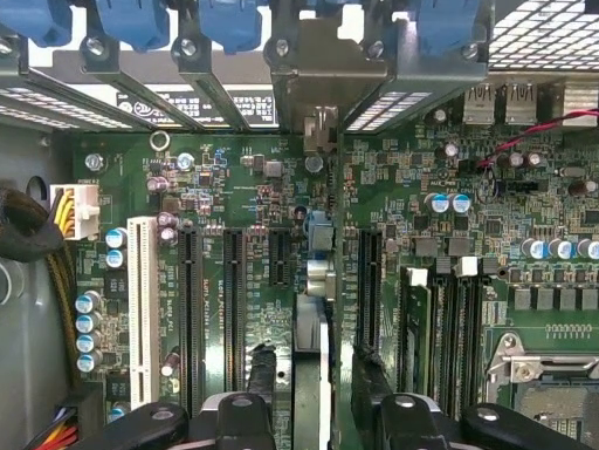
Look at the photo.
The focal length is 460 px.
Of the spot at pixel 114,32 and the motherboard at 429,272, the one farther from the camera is the motherboard at 429,272.
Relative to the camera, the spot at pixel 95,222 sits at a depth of 0.204 m.
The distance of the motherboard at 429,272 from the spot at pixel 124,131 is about 0.147 m.
